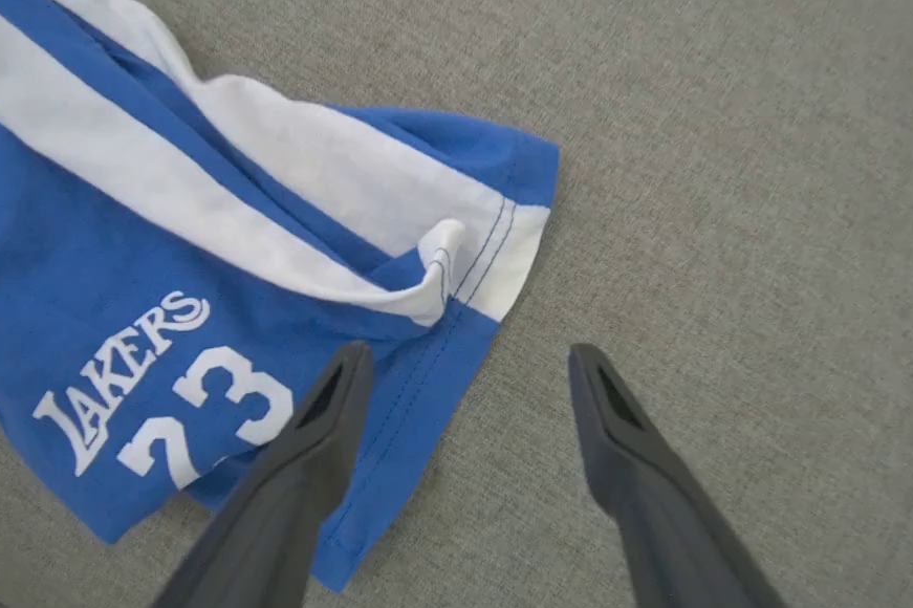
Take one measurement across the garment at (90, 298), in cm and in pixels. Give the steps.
Real size ~ 12.9 cm
Endpoints: (29, 465), (181, 52)
Size in pixels = sqrt((181 - 29)**2 + (465 - 52)**2) = 440 px
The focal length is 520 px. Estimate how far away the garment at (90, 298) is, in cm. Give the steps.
Distance = focal length * real size / size in pixels = 520 * 12.9 / 440 = 15.2 cm
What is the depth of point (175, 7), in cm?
18.4
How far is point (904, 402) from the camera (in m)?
0.185
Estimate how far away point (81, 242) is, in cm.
14.8
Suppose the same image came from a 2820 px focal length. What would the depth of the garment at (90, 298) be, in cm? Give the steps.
Distance = focal length * real size / size in pixels = 2820 * 12.9 / 440 = 82.7 cm
